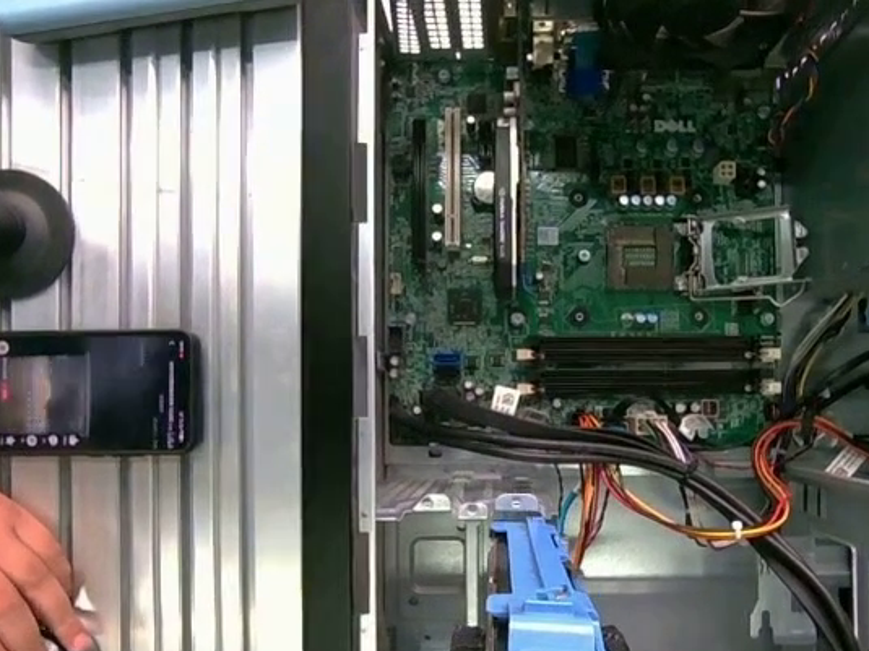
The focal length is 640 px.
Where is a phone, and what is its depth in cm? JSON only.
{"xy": [85, 390], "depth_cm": 40.3}
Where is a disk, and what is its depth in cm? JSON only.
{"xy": [540, 625], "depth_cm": 13.0}
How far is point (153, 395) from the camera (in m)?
0.402
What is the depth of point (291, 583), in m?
0.414
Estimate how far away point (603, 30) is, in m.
0.328
